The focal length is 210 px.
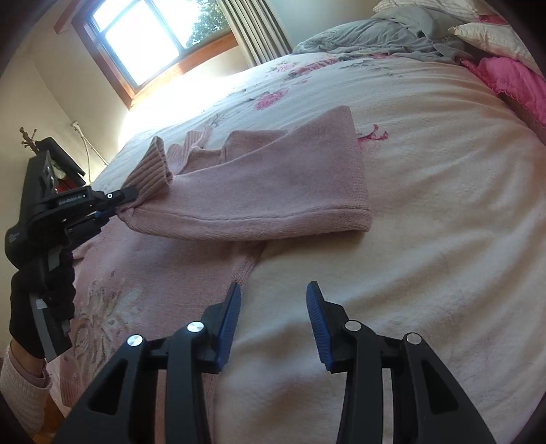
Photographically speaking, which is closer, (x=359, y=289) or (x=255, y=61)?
(x=359, y=289)

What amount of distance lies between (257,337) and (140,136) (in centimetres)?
102.5

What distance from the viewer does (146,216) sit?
0.20m

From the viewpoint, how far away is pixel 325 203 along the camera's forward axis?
16.5 centimetres

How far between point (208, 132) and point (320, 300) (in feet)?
1.47

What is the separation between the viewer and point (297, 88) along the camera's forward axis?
1.037 feet

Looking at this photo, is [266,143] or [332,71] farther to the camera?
[332,71]

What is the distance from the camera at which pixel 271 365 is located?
0.13 m

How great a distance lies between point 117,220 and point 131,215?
0.27m

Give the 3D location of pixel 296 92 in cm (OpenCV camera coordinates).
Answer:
(4.1, -25.1, 31.1)

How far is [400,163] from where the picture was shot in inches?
6.77

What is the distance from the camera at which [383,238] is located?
0.492ft

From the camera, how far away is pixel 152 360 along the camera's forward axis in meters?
0.06

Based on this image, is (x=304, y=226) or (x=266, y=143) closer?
(x=304, y=226)

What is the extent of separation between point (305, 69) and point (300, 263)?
0.56 metres

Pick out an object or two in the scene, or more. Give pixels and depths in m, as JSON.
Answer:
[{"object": "cuff", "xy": [150, 174], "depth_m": 0.210}, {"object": "floral bedspread", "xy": [427, 212], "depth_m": 0.143}]

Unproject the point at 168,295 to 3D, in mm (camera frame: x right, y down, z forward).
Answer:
(-118, 71, 208)

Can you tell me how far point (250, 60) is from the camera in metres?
1.20
